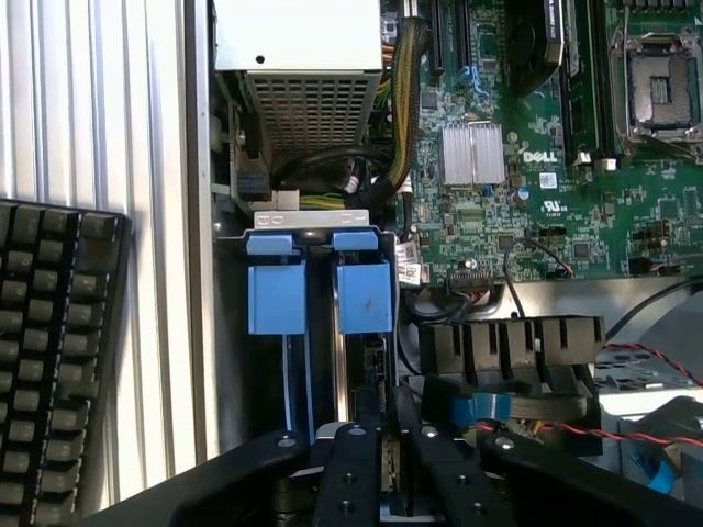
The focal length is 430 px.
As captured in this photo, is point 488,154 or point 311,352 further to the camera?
point 488,154

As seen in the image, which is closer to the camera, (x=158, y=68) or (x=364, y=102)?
(x=364, y=102)

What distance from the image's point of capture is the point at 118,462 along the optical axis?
31.4cm

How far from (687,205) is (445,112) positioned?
203mm

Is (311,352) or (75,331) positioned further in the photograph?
(75,331)

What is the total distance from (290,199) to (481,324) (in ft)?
0.403

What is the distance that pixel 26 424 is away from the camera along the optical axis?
272 millimetres

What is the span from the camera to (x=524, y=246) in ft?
1.044

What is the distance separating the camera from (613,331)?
0.294 m

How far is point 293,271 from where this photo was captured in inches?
6.54

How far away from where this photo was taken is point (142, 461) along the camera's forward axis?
12.41 inches

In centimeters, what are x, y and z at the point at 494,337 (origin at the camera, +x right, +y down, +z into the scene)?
(7.9, 3.8, 23.7)

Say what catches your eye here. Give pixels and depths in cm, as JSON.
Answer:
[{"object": "disk", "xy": [363, 296], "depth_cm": 16.8}, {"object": "black keyboard", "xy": [55, 362], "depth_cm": 27.7}]

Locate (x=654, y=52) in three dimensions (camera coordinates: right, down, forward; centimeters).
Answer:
(23.6, -16.8, 33.2)

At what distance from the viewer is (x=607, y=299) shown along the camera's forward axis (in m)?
0.333

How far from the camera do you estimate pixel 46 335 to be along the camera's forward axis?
27.5 centimetres

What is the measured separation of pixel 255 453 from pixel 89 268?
0.248 metres

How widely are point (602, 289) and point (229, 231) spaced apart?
0.292m
